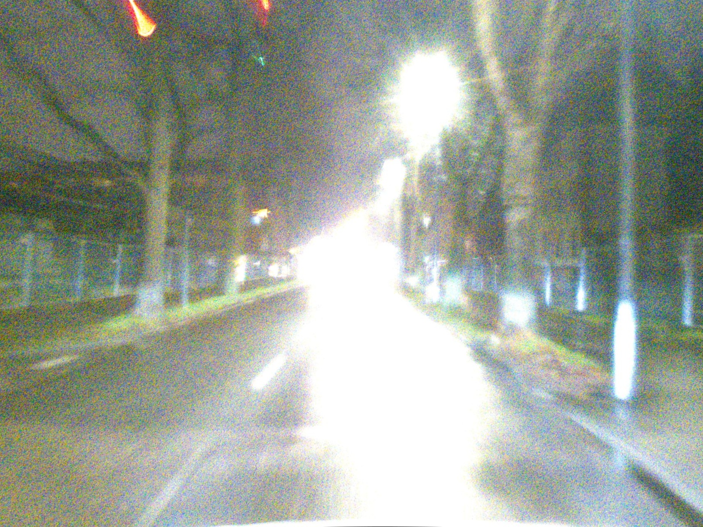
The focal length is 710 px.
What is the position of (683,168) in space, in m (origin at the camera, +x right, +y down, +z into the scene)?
(16.03, -4.37, 33.69)

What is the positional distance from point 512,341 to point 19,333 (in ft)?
30.9

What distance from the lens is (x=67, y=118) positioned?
17512 millimetres

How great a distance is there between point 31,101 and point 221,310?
892 cm

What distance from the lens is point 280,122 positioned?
1316 inches

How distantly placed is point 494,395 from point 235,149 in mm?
23326

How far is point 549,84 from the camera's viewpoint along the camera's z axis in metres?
13.5

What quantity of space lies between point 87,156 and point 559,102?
11.0 metres

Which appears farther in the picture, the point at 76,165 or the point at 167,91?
the point at 76,165

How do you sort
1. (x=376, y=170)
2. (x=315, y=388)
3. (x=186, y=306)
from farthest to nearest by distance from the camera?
(x=376, y=170) > (x=186, y=306) > (x=315, y=388)

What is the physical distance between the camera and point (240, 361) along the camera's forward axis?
10885mm

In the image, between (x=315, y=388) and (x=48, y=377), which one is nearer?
(x=315, y=388)

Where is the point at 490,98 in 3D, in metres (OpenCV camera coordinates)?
(2.69, -3.06, 13.66)

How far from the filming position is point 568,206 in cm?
5187

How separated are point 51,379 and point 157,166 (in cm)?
905

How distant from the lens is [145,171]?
17.9 m

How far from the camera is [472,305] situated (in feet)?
74.8

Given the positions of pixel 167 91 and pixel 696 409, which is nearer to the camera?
pixel 696 409

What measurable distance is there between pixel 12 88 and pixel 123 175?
4.46 meters

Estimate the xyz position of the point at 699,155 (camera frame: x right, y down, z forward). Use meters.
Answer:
(16.38, -4.87, 32.79)

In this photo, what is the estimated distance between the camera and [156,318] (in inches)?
694

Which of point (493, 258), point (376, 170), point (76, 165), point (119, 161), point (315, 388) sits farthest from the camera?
point (376, 170)

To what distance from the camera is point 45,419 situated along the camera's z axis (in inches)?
277
